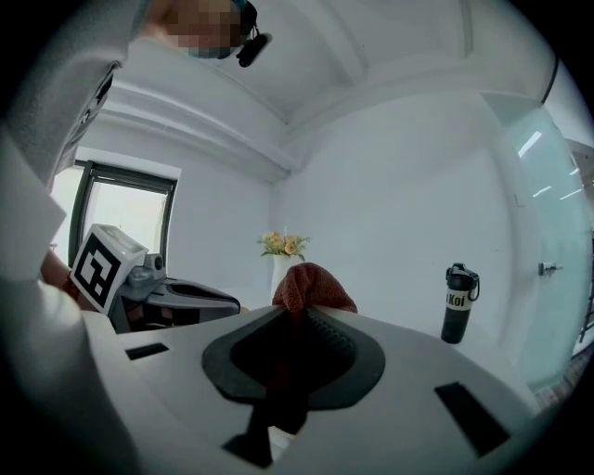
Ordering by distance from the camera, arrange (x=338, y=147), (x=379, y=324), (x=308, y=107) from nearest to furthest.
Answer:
1. (x=379, y=324)
2. (x=338, y=147)
3. (x=308, y=107)

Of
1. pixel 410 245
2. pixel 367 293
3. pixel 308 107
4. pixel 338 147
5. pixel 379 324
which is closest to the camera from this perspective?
pixel 379 324

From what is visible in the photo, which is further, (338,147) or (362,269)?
(338,147)

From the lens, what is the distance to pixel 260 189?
1.608m

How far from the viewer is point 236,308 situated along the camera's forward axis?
5.77 inches

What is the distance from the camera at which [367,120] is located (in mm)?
974

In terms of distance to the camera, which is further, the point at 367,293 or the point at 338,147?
the point at 338,147

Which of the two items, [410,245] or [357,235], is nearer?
[410,245]

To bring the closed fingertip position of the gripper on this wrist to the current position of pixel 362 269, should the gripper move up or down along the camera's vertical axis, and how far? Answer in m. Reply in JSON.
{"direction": "down", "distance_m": 0.187}

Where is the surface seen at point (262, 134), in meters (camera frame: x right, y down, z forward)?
(-0.428, -1.313, 1.539)

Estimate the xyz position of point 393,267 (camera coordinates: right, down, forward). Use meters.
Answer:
(0.657, 0.207, 0.819)

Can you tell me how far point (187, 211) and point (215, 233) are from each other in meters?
0.324

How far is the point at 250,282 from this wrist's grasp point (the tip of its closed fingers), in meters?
1.514

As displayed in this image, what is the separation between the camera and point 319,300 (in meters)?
0.110

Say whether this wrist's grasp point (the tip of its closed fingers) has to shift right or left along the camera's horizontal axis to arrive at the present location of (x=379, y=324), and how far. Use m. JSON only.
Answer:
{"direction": "right", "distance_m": 0.056}

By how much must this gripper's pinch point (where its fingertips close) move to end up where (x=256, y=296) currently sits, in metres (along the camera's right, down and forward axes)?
(-0.207, 0.275, 0.615)

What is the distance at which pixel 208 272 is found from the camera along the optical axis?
44.55 inches

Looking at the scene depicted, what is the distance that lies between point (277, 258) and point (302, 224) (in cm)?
82.8

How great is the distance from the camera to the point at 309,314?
9.5 centimetres

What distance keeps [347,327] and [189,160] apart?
1.517 metres

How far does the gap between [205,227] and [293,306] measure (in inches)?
51.65

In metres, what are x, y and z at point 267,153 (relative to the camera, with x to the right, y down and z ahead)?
(-0.269, -0.809, 1.222)

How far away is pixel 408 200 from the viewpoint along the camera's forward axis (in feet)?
2.544

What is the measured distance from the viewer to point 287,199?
1530 mm

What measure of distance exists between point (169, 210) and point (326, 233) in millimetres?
1465

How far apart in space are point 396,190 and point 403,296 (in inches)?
28.54

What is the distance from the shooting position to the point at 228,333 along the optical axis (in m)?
0.060
